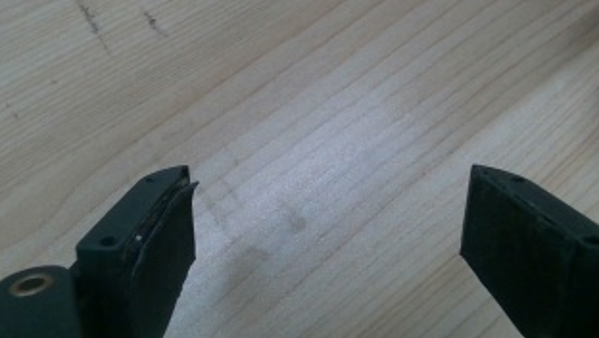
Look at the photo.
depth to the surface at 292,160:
5.8 in
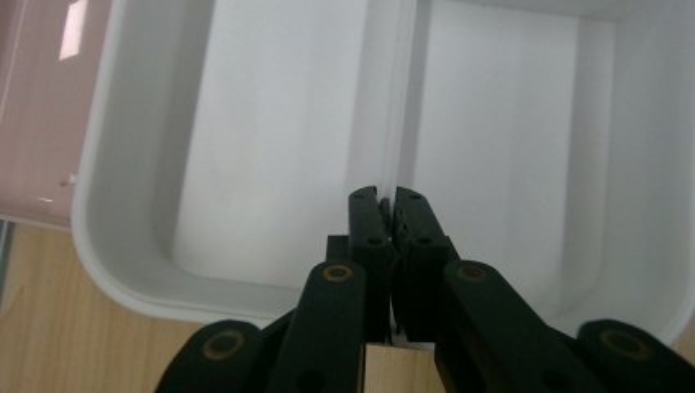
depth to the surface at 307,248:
7.5 in
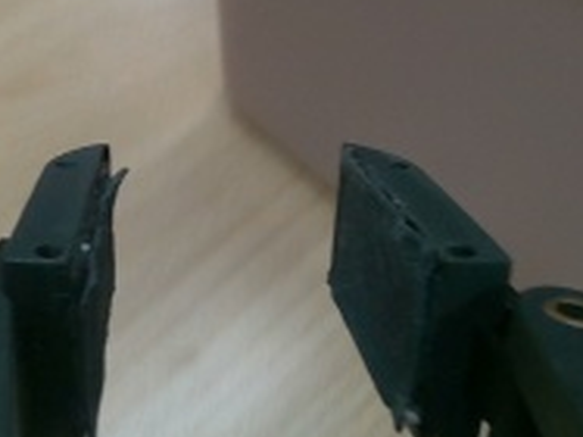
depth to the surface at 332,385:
7.9 in
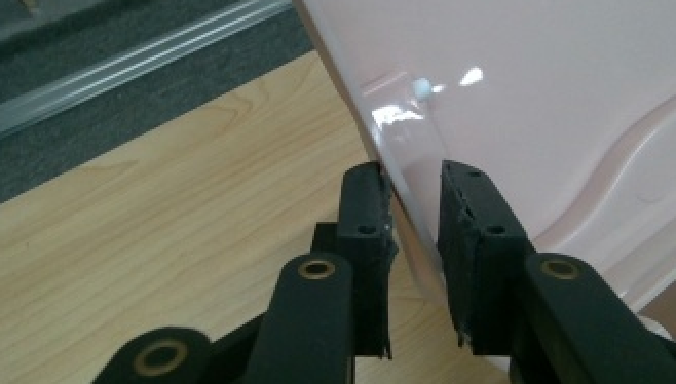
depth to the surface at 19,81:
42.5 in
